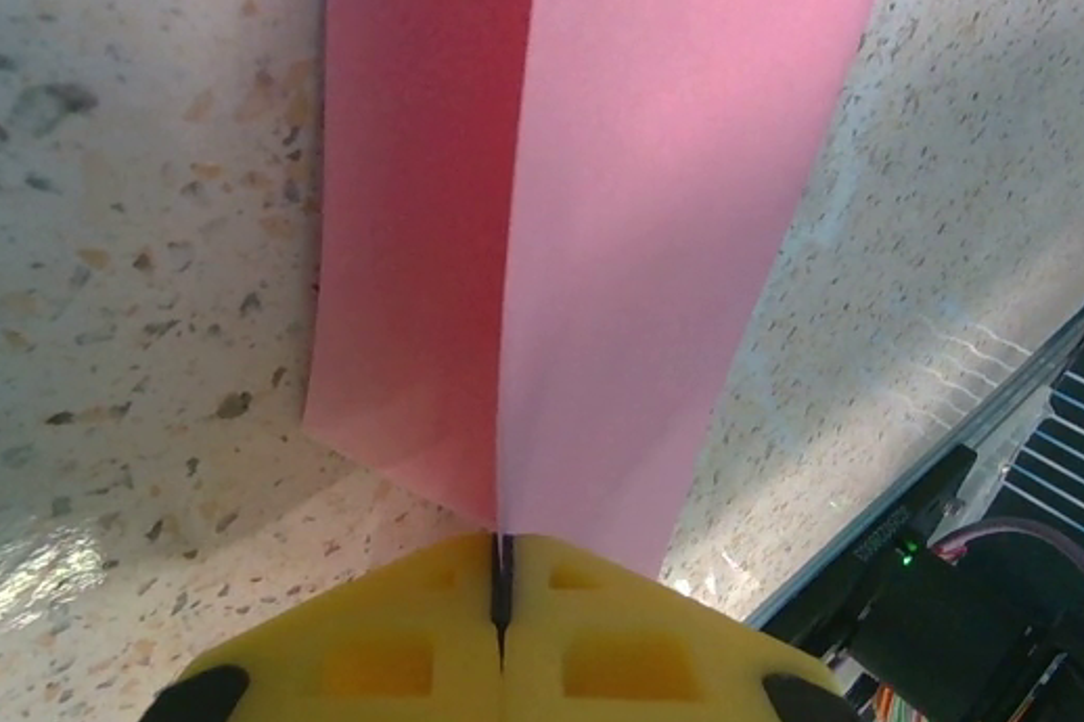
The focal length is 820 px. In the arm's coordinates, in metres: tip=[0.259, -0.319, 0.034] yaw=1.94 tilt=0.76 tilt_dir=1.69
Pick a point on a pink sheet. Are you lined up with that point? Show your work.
Pink sheet: at (586, 70)
Going straight down, the gripper lands at: (385, 462)
Offset right in the picture ≈ 0.016 m
Offset up in the picture ≈ 0.055 m
Picture right, in the arm's axes = (cos(yaw), sin(yaw)) = (cos(1.94), sin(1.94)) = (-0.361, 0.933)
Picture up, in the arm's axes = (-sin(yaw), cos(yaw)) = (-0.933, -0.361)
Move = offset right × picture right + offset up × picture up = 0.016 × (-0.361, 0.933) + 0.055 × (-0.933, -0.361) = (-0.057, -0.005) m
Target = tip + move = (0.259, -0.319) + (-0.057, -0.005) = (0.202, -0.324) m
Distance to move = √((-0.057)² + (-0.005)²) = 0.057 m
Lined up (within 0.02 m)? 0.057 ≥ 0.02, so no
